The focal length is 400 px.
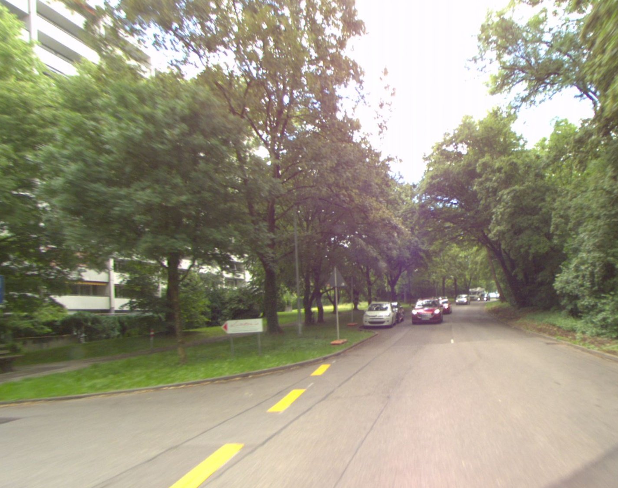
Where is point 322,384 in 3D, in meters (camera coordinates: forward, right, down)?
(8.48, 0.30, 3.05)

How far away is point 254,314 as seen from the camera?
146 feet

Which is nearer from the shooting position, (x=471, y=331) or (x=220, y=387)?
(x=220, y=387)

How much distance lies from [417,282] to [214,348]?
45010 mm

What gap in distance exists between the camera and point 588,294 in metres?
12.5

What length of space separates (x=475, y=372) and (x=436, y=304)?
18.4 meters

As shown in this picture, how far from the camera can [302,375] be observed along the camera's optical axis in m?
9.85

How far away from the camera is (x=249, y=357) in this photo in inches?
545

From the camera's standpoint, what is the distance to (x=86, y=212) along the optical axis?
11698 mm

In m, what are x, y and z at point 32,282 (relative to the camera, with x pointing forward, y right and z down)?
(20.35, -11.41, 1.91)

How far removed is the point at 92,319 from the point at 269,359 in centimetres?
2240

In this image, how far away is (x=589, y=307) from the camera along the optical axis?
41.4 ft

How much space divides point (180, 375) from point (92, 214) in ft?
14.4

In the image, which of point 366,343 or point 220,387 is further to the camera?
point 366,343

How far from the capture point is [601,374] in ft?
23.5

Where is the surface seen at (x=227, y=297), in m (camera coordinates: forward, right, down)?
(44.95, -8.07, 5.85)

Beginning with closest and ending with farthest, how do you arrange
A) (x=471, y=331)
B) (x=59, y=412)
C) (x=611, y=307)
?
(x=59, y=412)
(x=611, y=307)
(x=471, y=331)

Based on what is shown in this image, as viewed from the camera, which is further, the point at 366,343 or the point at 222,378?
the point at 366,343

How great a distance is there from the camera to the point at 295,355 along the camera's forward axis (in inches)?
519

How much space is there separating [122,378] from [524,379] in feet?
32.1

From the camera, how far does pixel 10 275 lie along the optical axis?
71.5 feet

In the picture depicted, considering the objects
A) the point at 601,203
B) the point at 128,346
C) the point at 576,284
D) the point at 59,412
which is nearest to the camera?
the point at 59,412

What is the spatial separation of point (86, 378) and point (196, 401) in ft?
17.2
